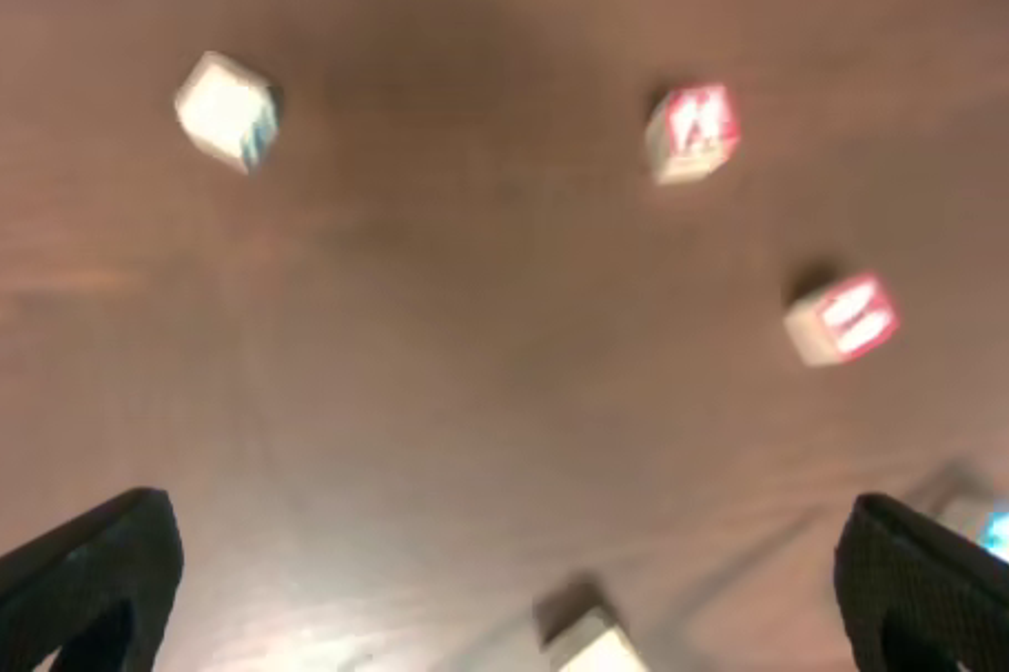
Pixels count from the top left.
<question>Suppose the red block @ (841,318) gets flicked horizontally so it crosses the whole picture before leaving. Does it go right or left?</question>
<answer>left</answer>
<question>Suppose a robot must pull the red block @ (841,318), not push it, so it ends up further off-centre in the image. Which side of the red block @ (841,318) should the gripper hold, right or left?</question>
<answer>right</answer>
